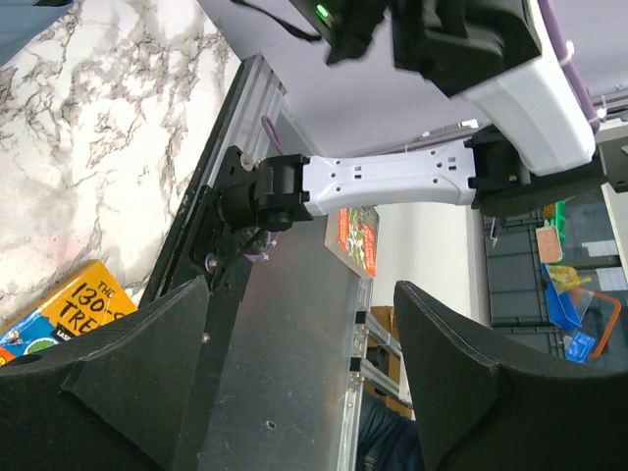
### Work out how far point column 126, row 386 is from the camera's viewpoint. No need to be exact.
Roughly 9 cm.

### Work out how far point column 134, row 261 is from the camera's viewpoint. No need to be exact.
Roughly 42 cm.

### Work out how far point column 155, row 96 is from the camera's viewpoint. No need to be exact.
Roughly 47 cm.

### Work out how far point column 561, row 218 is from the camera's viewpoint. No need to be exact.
Roughly 253 cm.

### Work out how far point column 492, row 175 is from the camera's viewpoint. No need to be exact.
Roughly 39 cm.

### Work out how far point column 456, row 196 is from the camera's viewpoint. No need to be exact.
Roughly 41 cm.

